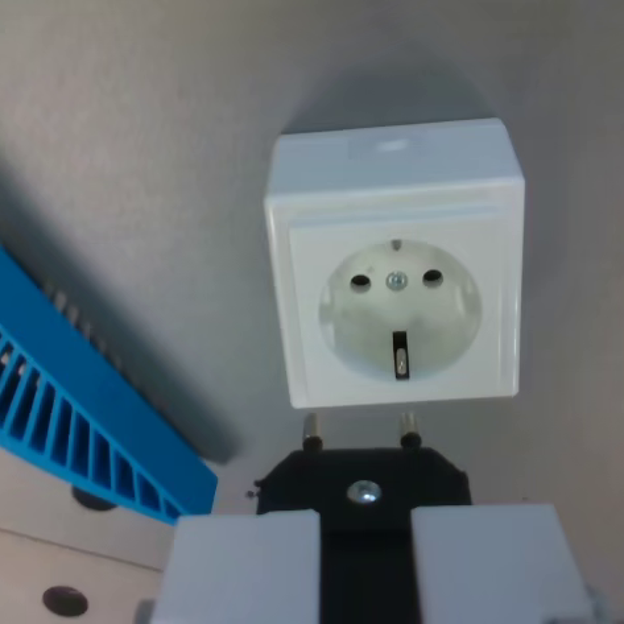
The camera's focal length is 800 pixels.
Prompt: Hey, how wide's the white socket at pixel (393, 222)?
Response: ~5.9 centimetres

